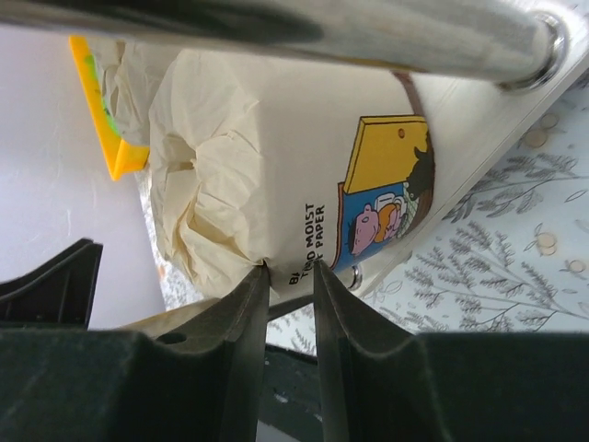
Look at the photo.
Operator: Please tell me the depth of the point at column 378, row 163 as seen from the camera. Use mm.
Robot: That's 148 mm.
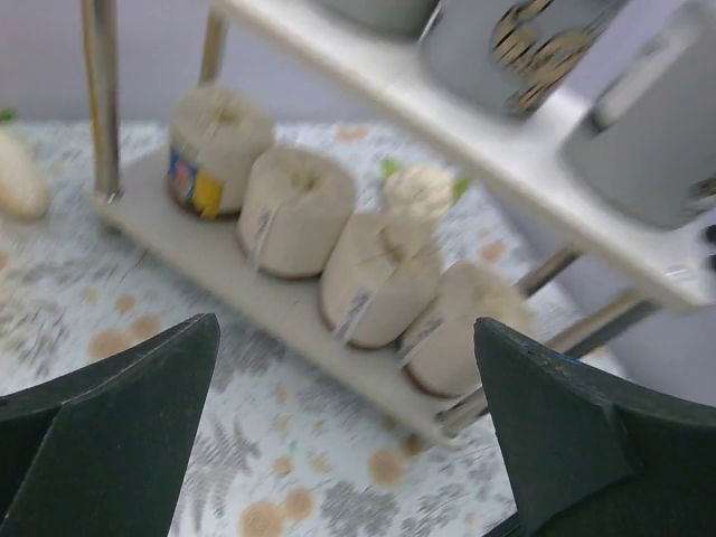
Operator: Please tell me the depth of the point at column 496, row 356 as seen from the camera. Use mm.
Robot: That's 128 mm.
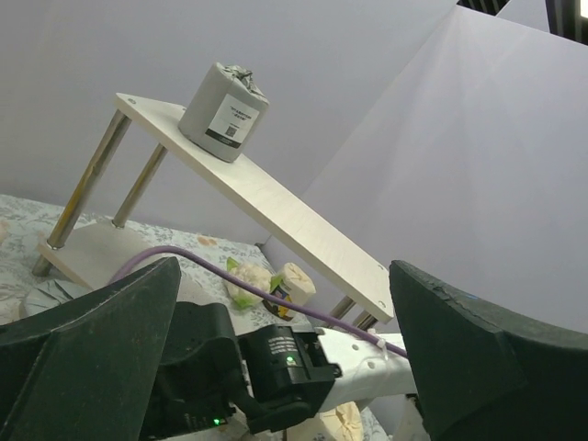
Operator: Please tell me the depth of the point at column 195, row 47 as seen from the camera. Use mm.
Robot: That's 759 mm.
